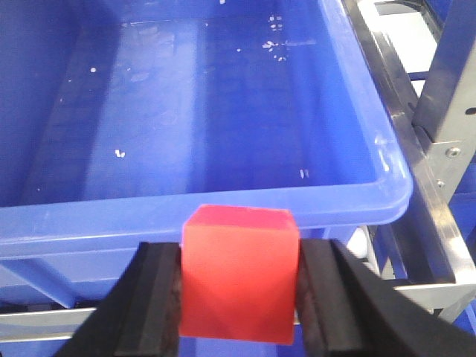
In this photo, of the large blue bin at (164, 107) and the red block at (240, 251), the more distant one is the large blue bin.
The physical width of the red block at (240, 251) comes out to 3 cm.
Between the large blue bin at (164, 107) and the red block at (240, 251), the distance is 40 cm.
